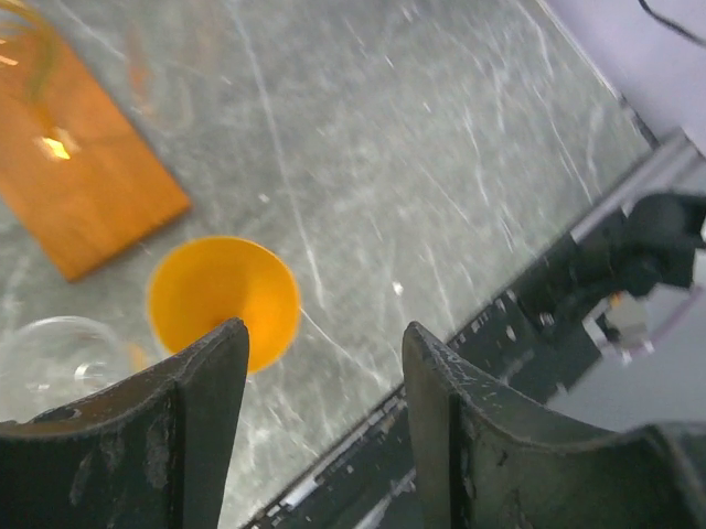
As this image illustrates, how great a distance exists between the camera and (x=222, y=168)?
457 mm

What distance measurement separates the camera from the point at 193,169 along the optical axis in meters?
0.449

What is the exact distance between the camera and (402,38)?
0.560 metres

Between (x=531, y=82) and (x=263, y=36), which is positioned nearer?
(x=263, y=36)

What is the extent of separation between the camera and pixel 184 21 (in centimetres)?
48.2

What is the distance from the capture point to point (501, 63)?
59.7cm

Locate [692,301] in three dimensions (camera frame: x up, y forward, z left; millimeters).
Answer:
(-46, 596, -423)

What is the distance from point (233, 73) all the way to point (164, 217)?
6.96 inches

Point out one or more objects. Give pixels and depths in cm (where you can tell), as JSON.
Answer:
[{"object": "clear glass", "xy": [43, 353]}, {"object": "orange disc", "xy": [224, 294], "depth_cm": 32.9}]

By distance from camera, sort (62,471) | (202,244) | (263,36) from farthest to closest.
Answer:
1. (263,36)
2. (202,244)
3. (62,471)

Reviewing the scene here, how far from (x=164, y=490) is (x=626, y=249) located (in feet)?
1.534

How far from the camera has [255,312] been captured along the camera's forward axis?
1.099ft

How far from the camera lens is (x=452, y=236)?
51.6 centimetres

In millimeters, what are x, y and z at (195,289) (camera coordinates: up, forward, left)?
(-16, 305, 101)

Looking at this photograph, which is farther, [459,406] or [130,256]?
[130,256]

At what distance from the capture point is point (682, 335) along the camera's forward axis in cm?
57.8

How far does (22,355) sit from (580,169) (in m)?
0.620

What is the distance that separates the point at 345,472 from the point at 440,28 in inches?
20.18
